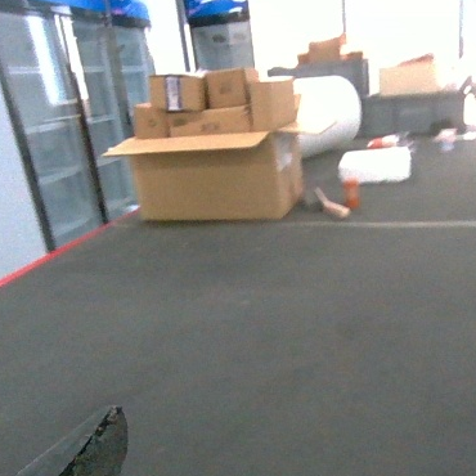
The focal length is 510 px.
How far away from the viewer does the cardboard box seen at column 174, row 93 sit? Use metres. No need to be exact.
approx. 1.4 metres
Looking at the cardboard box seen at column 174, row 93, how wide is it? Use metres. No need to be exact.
approx. 0.1 metres
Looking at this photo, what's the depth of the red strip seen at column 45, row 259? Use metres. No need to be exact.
approx. 1.3 metres
